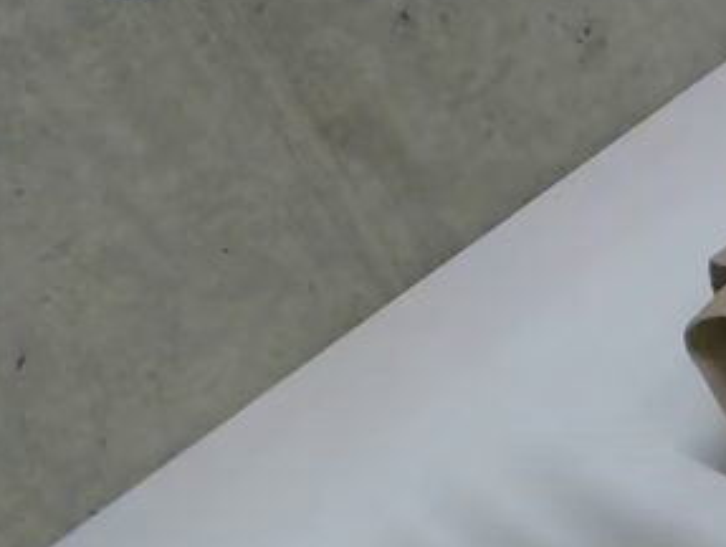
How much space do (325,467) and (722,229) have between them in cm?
21.4

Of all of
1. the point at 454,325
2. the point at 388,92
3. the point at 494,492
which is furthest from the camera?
the point at 388,92

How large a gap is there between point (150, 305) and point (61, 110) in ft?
0.409

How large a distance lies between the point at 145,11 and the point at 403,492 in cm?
34.8

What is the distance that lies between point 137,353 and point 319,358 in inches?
4.27

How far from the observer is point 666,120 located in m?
0.659

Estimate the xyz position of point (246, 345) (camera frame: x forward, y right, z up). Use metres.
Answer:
(0.642, -0.071, -0.044)

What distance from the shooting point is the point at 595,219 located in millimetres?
561

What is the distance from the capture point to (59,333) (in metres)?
0.613

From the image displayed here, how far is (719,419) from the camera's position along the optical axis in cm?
31.2

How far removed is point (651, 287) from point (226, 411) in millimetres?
309

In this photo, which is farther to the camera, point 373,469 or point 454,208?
point 454,208

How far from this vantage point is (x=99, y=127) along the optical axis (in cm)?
60.6

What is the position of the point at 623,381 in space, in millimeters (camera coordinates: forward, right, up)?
(371, 99, -41)

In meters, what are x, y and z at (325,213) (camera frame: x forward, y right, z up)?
(0.647, -0.023, 0.039)

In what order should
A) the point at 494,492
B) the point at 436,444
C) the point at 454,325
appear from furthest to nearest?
the point at 454,325
the point at 436,444
the point at 494,492

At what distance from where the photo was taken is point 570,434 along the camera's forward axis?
36.1cm

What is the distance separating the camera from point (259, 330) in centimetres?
64.4

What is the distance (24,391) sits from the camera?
61.1 centimetres

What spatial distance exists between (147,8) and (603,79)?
310 mm

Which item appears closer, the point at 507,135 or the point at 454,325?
the point at 454,325

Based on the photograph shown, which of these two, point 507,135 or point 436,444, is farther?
point 507,135

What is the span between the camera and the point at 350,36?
639 mm
